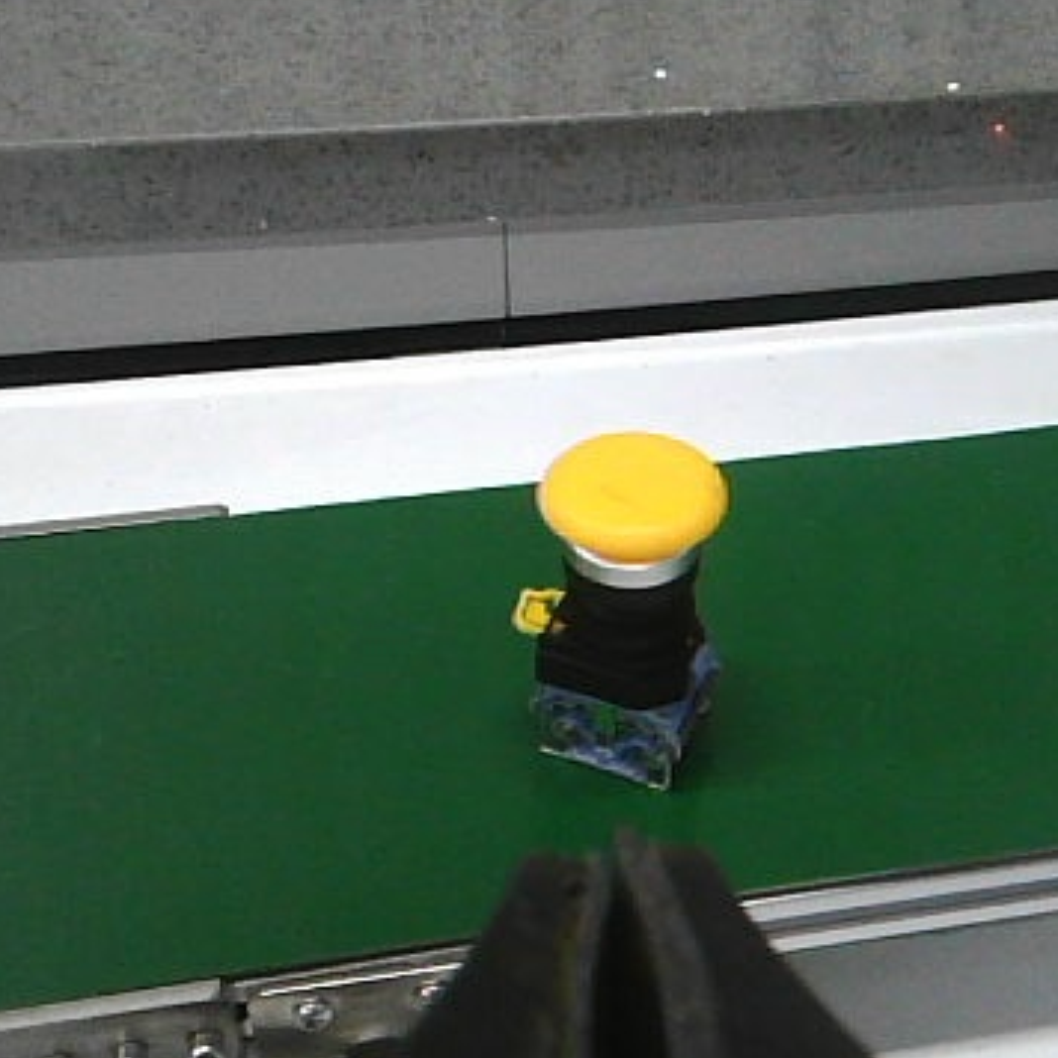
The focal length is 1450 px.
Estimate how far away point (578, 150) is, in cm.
53.5
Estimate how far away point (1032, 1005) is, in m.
0.367
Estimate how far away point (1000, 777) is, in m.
0.335
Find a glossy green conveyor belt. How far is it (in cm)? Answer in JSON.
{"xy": [221, 744], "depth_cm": 34.0}
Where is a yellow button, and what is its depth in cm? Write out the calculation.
Location: (637, 497)
Opposite edges: (539, 497), (726, 497)
Apparent span = 726 − 539 = 187 px
True span ≈ 3.7 cm
Depth = focal length × true span ÷ apparent span = 1450 × 3.7 ÷ 187 = 28.7 cm
